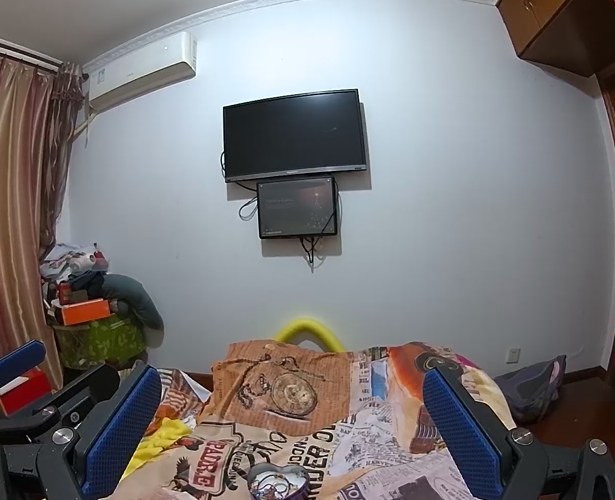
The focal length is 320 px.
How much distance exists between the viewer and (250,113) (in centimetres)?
156.0

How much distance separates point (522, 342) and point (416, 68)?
1655mm

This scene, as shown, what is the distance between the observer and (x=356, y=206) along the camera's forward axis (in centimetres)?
158.1

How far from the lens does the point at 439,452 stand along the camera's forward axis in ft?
1.49

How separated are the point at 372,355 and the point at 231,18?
6.835 ft

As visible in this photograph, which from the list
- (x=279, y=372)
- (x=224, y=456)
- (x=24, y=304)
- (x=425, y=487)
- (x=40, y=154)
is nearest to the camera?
(x=425, y=487)

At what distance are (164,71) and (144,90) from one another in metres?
0.26

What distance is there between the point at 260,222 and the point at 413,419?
121.1 centimetres

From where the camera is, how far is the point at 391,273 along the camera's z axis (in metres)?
1.57

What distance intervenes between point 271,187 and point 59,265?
143.4 centimetres

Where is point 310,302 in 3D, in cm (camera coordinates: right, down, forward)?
(1.4, 27.6, 164.5)

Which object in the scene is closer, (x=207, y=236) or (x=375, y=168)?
(x=375, y=168)

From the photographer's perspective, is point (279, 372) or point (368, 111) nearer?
point (279, 372)

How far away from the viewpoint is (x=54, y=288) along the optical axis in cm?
141.2

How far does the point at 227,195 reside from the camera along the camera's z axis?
1684mm

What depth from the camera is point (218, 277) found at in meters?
1.72

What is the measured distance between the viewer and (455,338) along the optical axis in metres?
1.54

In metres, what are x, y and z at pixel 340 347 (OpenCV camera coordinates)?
(0.177, 0.509, 1.607)

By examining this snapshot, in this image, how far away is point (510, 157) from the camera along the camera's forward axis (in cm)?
143.2

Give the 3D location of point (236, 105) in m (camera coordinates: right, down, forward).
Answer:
(-0.370, -0.797, 1.567)

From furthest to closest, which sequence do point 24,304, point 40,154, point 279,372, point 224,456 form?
point 40,154 → point 24,304 → point 279,372 → point 224,456

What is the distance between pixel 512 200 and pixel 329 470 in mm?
1611
